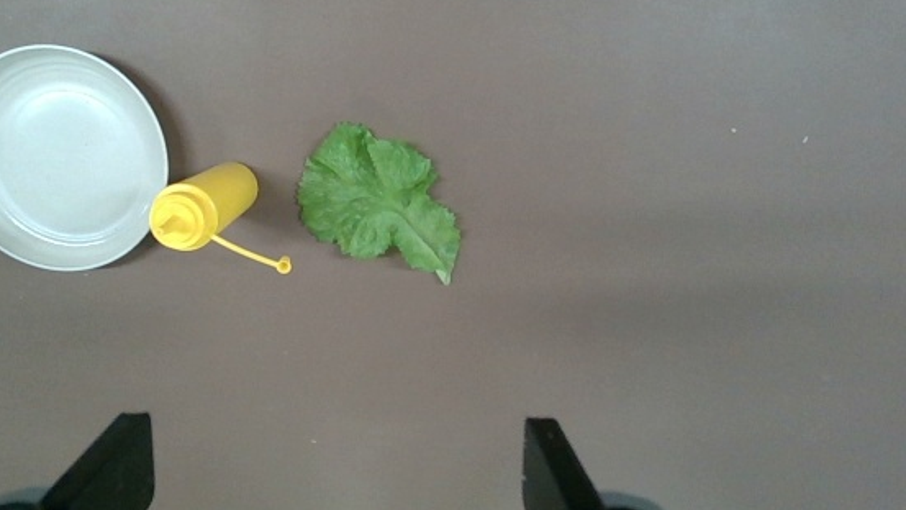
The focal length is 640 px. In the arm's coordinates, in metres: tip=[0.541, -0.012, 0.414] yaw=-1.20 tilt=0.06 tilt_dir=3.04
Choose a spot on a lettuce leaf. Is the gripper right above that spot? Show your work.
Lettuce leaf: at (380, 202)
Going straight down, the gripper lands at: (381, 192)
Offset right in the picture: about 0.000 m
Offset up in the picture: about -0.009 m
Picture right, in the arm's axes = (cos(yaw), sin(yaw)) = (cos(-1.20), sin(-1.20)) = (0.362, -0.932)
Picture up, in the arm's axes = (-sin(yaw), cos(yaw)) = (0.932, 0.362)
Move = offset right * picture right + offset up * picture up = 0.000 * (0.362, -0.932) + (-0.009) * (0.932, 0.362) = (-0.008, -0.003) m
Target = tip + move = (0.541, -0.012) + (-0.008, -0.003) = (0.533, -0.015) m
Distance to move = sqrt((-0.008)^2 + (-0.003)^2) = 0.009 m
Lined up (within 0.02 m)? 0.009 < 0.02, so yes
